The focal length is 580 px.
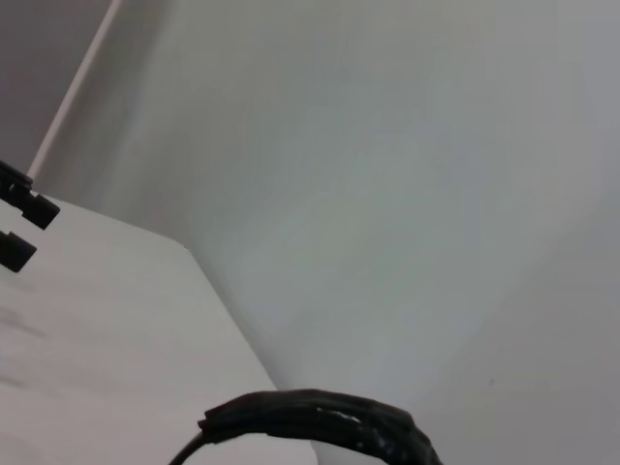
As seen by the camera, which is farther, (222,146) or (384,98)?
(222,146)

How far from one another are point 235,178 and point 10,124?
89.5 centimetres

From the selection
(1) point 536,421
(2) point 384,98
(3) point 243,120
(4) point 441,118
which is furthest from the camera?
(3) point 243,120

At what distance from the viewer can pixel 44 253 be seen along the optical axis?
0.544 metres

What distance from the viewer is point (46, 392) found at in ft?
1.250

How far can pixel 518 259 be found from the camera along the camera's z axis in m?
0.446

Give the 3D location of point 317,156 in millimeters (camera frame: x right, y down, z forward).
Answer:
(1, -88, 662)

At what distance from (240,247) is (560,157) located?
0.396 metres

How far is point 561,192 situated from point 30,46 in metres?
1.285

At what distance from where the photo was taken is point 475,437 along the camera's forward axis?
42.8cm

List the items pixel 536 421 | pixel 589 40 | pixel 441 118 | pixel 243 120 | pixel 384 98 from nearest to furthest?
pixel 536 421, pixel 589 40, pixel 441 118, pixel 384 98, pixel 243 120

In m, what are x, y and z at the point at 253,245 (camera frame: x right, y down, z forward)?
(-0.076, 0.014, 0.700)

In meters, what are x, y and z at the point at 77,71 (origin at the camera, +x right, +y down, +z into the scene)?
(-0.577, -0.394, 1.432)

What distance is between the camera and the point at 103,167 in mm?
1142

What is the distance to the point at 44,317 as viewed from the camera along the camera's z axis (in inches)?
17.88

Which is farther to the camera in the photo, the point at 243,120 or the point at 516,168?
the point at 243,120

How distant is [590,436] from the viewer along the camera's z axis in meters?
0.373

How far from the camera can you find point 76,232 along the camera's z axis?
0.622 meters

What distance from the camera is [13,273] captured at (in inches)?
19.03

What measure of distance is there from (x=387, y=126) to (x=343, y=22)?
18.2 cm

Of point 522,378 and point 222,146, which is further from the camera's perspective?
point 222,146

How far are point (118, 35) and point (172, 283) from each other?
0.877 meters

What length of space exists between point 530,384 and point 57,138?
131.9 centimetres
